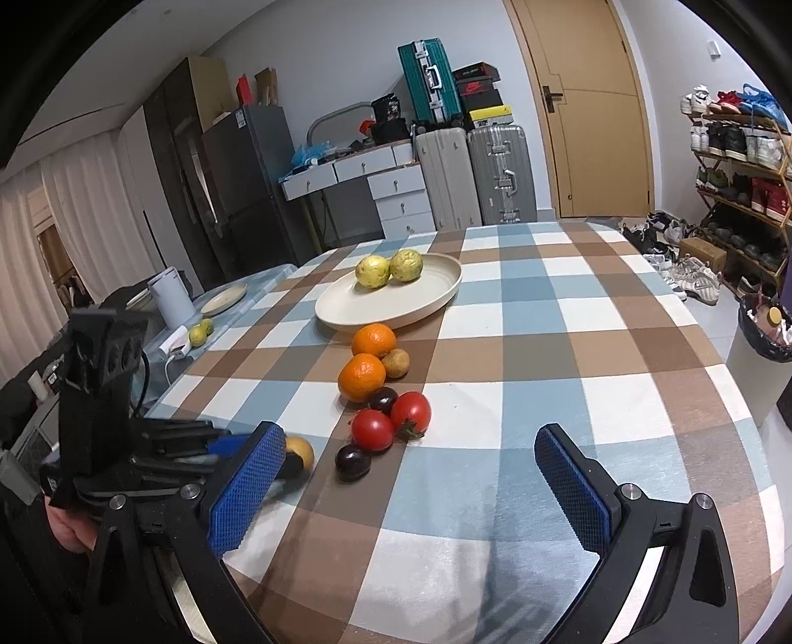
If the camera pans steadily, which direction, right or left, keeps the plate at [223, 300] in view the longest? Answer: Left.
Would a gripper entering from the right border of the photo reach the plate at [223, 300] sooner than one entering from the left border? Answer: No.
